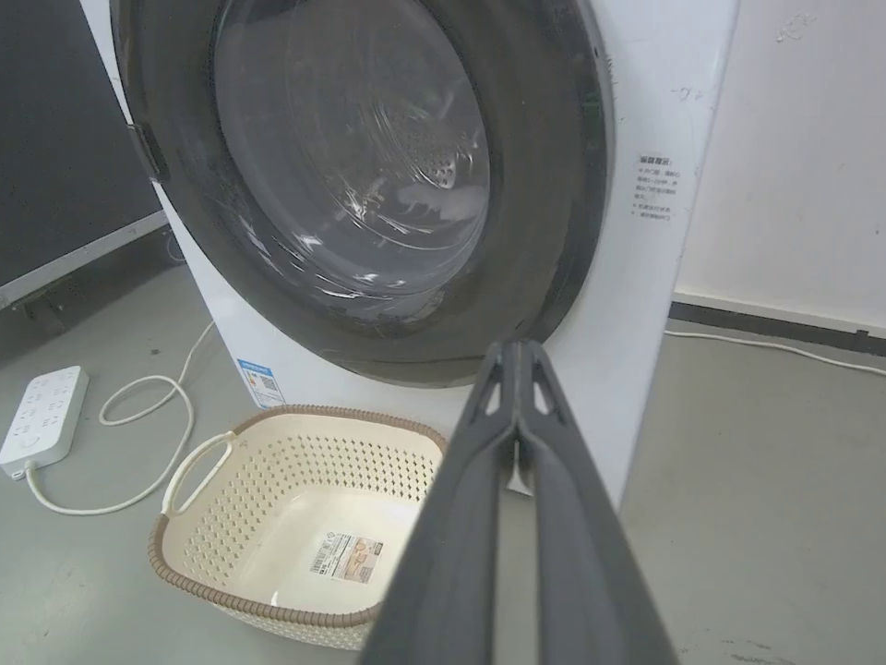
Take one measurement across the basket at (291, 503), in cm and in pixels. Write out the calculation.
Physical span ≈ 25.4 cm
Edges: (243, 620), (331, 407)
Span in the image = √((331 − 243)² + (620 − 407)²) = 230 px
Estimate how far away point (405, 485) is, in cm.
62.8
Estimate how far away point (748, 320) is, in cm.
92.4
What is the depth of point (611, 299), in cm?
39.9
